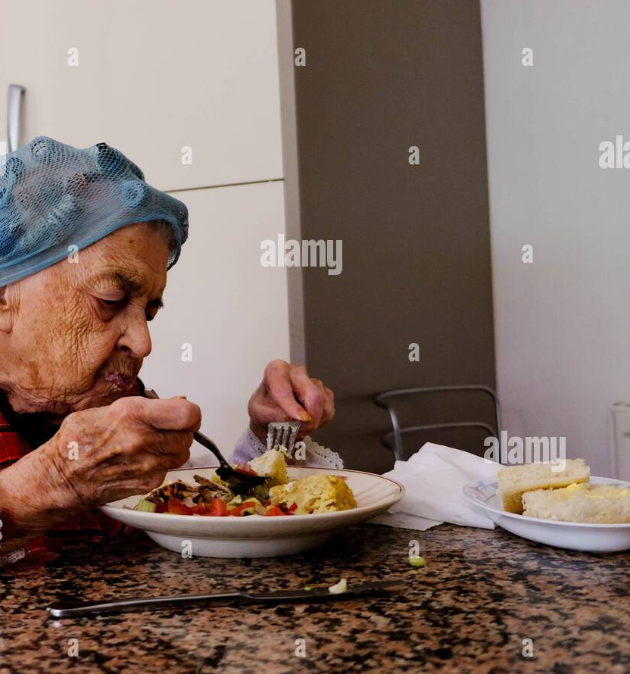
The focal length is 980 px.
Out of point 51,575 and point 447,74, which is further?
point 447,74

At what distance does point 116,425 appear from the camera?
0.92 m

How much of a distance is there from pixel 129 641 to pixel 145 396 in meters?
0.76

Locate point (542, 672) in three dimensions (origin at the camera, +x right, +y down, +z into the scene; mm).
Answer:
(133, 196, 588)

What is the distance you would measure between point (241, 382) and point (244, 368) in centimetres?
3

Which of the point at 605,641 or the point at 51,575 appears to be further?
the point at 51,575

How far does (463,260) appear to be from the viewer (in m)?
2.38

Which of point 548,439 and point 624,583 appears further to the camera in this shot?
point 548,439

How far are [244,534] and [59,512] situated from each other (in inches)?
7.5

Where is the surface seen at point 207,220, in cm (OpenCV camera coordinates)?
(-22, -24, 201)

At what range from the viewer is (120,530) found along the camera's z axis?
1121 mm

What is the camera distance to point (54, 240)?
3.85 ft

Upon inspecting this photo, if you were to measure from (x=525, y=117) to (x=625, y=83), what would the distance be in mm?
253

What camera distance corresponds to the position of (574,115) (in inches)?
92.0

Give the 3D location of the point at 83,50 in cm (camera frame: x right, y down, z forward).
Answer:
(-52, -65, 219)

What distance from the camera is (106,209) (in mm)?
1195

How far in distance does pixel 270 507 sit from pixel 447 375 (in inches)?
55.2

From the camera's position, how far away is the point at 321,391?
1.38m

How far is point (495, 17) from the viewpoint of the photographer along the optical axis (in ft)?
8.04

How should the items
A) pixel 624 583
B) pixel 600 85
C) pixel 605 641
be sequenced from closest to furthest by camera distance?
pixel 605 641
pixel 624 583
pixel 600 85

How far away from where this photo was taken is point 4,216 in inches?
45.7

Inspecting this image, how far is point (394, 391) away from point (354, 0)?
0.83 m

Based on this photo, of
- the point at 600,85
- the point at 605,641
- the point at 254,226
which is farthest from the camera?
the point at 600,85
